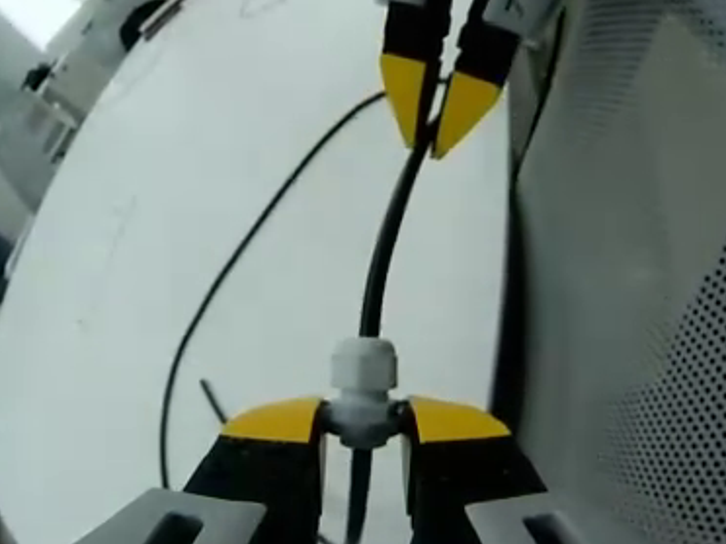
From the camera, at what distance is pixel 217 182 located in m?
0.497

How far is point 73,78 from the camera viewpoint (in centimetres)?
240.0

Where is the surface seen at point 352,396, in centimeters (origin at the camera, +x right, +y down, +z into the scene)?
(-0.3, 3.6, 11.5)

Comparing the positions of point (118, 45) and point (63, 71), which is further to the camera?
point (63, 71)

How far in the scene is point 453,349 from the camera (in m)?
0.289

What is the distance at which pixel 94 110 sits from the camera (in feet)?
3.179

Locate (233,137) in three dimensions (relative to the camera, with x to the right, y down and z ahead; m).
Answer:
(-0.179, -0.181, 0.523)

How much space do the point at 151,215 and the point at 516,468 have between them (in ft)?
1.945

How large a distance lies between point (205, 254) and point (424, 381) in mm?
294

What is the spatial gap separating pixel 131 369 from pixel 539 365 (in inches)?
17.48

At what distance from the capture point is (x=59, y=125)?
2361 mm

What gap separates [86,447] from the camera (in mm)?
434

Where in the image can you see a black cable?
[395,213]

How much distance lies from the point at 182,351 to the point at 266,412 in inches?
13.92

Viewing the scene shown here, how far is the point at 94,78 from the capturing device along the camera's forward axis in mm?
2548

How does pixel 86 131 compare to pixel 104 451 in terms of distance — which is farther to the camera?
pixel 86 131

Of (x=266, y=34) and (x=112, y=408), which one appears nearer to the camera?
(x=112, y=408)

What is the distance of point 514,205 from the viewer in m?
0.314

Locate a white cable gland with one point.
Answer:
[360, 375]
